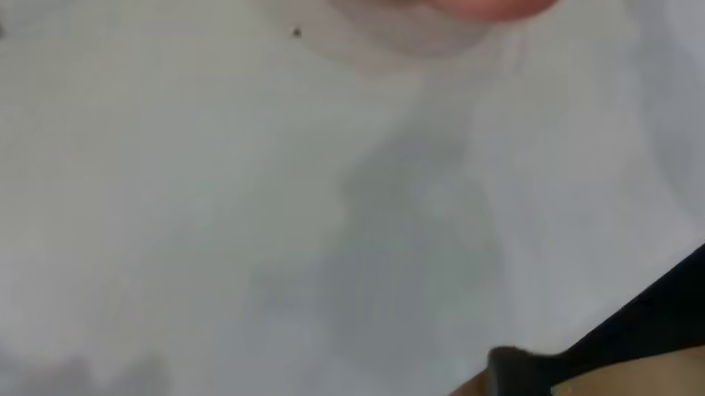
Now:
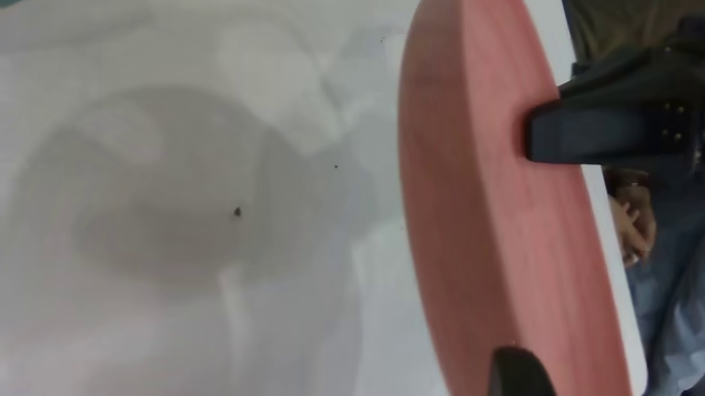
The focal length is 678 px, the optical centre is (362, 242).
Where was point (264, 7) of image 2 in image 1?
out of view
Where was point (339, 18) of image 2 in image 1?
out of view
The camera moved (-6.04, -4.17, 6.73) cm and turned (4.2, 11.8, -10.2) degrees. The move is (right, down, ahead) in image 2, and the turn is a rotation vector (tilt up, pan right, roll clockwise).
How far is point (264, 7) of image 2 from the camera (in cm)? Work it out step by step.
Match in image 1: out of view, so can't triangulate
Estimated depth ≈ 32.9 cm
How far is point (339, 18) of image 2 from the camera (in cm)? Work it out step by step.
Match in image 1: out of view, so can't triangulate
Estimated depth ≈ 36.4 cm
